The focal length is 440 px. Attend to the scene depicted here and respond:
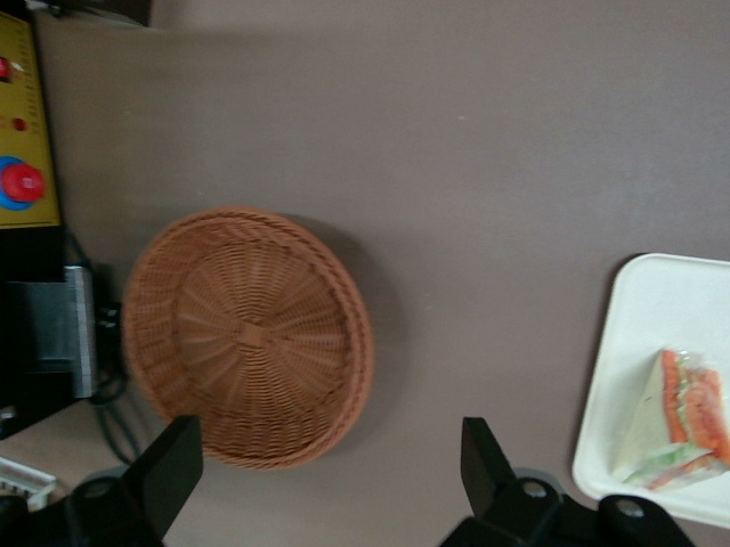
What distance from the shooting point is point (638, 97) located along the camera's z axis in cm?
40.0

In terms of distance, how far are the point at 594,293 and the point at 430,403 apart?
0.208 m

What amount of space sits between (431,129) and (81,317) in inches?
16.85

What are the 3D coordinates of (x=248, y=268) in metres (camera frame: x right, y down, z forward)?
(-0.134, -0.013, 0.494)

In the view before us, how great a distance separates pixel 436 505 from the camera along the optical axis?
518 mm

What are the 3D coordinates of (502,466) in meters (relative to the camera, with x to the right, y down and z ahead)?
(0.035, 0.049, 0.115)

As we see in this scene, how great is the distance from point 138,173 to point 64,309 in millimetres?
181

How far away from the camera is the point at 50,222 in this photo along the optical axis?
0.528 metres

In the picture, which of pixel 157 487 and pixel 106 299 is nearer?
pixel 157 487

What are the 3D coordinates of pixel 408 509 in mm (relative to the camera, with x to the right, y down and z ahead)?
(49, 276, 527)

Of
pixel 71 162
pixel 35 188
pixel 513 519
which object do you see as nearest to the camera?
pixel 513 519

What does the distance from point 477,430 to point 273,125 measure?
1.399 ft

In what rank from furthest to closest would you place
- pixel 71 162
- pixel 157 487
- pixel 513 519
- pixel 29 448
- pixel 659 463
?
pixel 29 448 → pixel 71 162 → pixel 659 463 → pixel 157 487 → pixel 513 519

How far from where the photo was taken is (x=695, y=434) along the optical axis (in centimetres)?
35.4

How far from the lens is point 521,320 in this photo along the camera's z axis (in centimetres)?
45.9

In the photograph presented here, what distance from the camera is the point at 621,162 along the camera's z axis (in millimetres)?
412

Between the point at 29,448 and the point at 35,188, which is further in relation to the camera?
the point at 29,448

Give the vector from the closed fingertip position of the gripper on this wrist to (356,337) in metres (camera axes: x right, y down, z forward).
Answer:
(0.001, 0.005, 0.272)

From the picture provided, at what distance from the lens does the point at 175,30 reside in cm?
48.1

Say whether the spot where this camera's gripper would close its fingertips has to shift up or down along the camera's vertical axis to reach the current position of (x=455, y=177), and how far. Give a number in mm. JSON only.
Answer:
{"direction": "up", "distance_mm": 156}

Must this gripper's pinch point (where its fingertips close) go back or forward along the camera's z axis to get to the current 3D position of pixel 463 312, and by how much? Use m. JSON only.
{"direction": "forward", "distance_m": 0.306}

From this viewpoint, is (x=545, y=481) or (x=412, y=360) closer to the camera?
(x=545, y=481)

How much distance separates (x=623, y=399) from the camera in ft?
1.473

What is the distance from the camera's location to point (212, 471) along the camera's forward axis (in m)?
0.578

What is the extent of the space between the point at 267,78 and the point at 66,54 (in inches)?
9.95

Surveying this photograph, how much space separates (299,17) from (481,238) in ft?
0.965

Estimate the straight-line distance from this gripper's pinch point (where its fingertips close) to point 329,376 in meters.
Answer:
0.344
